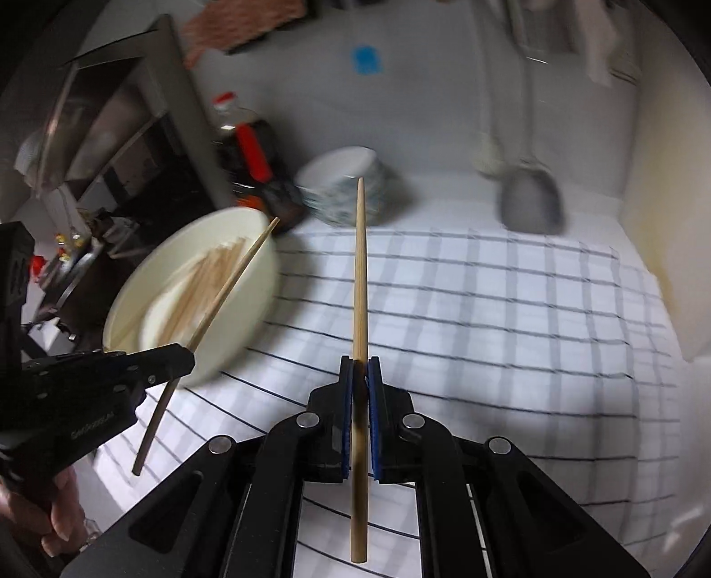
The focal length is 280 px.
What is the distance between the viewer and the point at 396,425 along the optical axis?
79 millimetres

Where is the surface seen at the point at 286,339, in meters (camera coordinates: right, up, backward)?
(-0.074, -0.053, -0.290)

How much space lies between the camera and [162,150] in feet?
1.266

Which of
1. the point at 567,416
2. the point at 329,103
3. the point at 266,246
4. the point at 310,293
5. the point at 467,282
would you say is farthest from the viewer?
the point at 329,103

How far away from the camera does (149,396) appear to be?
0.888ft

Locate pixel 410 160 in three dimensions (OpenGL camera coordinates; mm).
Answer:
(84, 199, -393)

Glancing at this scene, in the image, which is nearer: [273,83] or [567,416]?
[567,416]

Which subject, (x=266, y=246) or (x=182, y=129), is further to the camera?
(x=182, y=129)

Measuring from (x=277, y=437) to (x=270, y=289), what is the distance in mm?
262

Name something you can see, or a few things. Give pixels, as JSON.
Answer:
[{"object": "metal rack", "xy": [109, 117]}]

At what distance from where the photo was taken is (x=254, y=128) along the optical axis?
336mm

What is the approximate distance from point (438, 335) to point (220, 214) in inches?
14.71

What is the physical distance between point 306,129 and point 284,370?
37.0cm

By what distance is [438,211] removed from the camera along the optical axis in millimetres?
397

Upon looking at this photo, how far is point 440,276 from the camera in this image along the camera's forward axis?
295mm

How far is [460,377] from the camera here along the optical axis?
0.214 metres

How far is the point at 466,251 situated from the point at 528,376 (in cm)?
15.6

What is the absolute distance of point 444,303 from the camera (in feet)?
0.895
